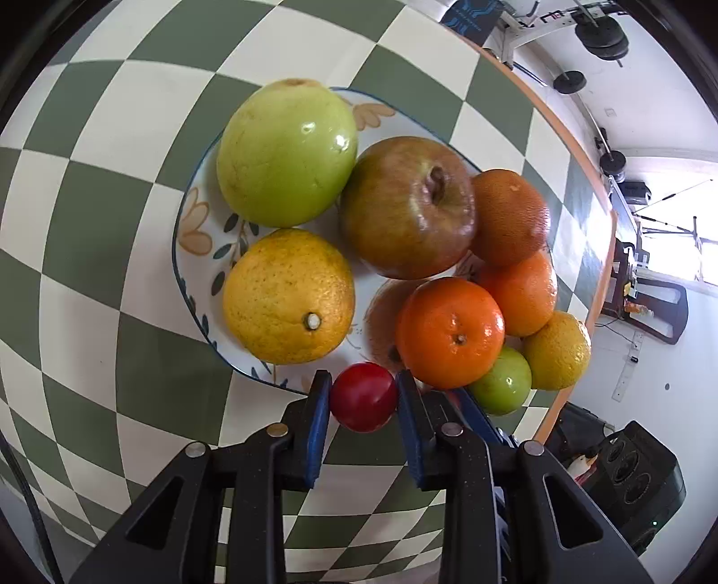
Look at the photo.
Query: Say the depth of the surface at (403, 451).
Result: approx. 21 centimetres
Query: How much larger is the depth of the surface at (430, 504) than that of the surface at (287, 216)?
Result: approx. 16 centimetres
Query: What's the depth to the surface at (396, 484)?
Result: approx. 22 centimetres
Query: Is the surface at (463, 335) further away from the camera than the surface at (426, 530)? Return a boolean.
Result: false
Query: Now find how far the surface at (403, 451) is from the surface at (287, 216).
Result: approx. 21 centimetres
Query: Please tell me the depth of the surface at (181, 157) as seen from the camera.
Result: approx. 11 centimetres
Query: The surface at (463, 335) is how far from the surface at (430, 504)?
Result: approx. 26 centimetres
